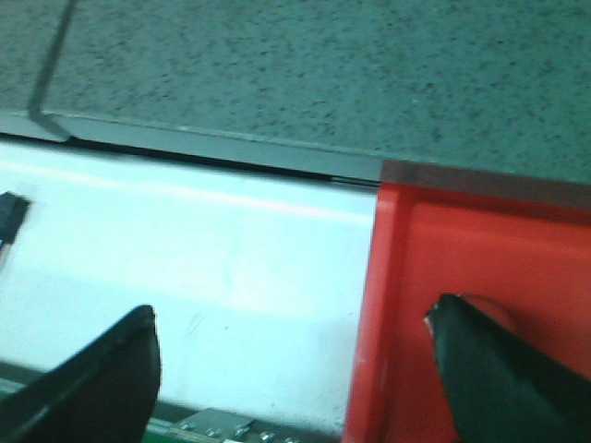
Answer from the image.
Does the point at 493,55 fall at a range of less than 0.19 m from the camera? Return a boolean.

false

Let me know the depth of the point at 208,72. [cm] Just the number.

27.4

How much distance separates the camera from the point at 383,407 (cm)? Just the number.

29.0

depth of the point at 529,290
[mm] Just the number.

302

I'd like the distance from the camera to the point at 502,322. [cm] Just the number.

22.6

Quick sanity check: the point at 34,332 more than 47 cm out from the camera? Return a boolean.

false

